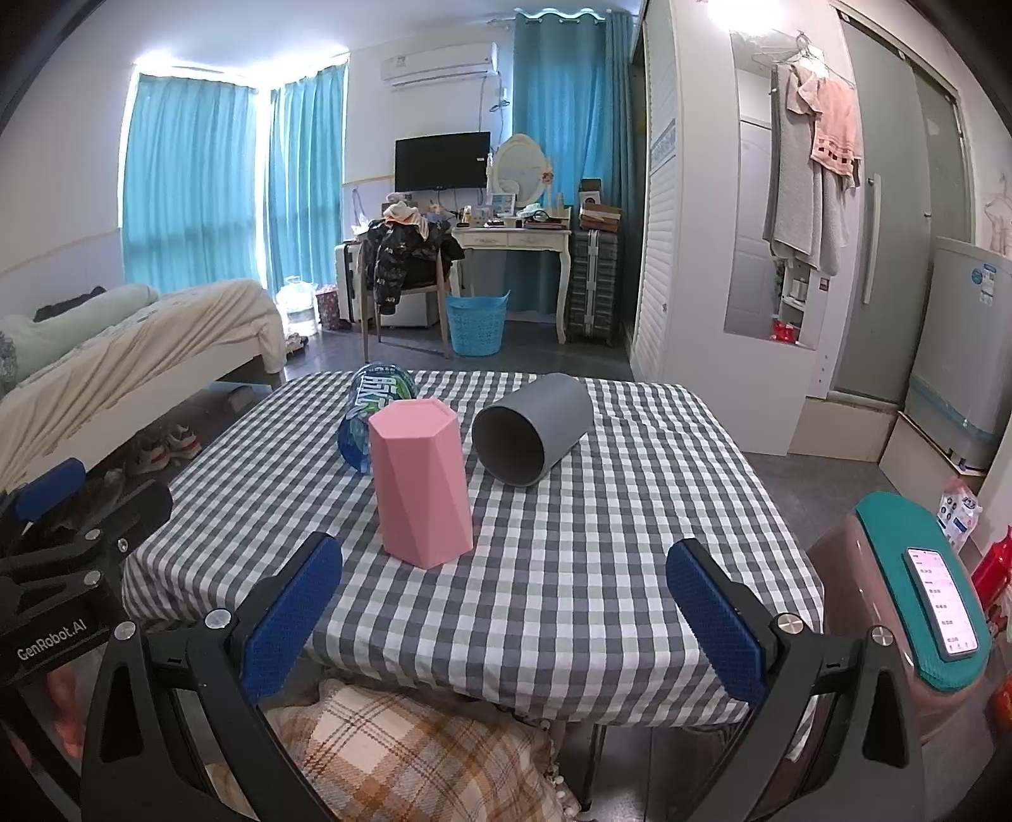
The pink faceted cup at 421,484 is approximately 0.056 m in width.
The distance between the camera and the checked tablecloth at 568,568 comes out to 0.240 m.
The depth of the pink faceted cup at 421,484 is 0.213 m.
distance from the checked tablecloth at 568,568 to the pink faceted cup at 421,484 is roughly 0.110 m
